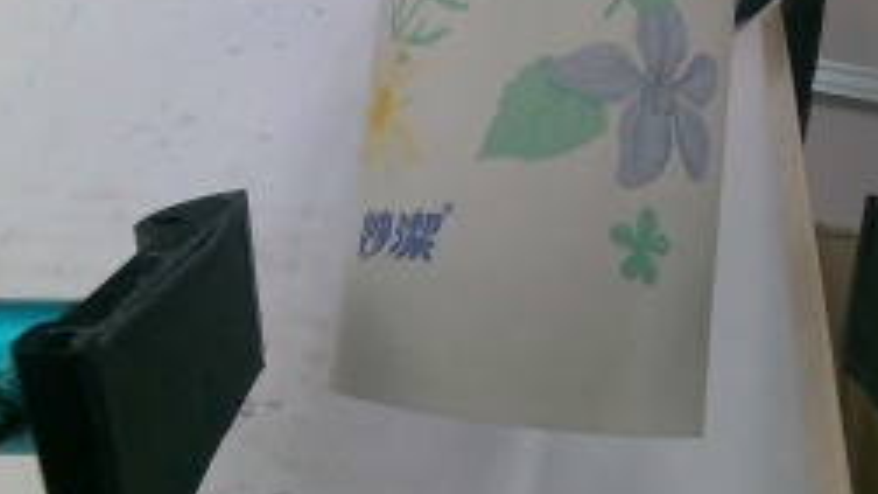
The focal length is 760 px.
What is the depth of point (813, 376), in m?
0.228
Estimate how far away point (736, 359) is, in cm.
23.2
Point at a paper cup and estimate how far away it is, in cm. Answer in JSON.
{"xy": [529, 271], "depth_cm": 9.9}
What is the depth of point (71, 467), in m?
0.070
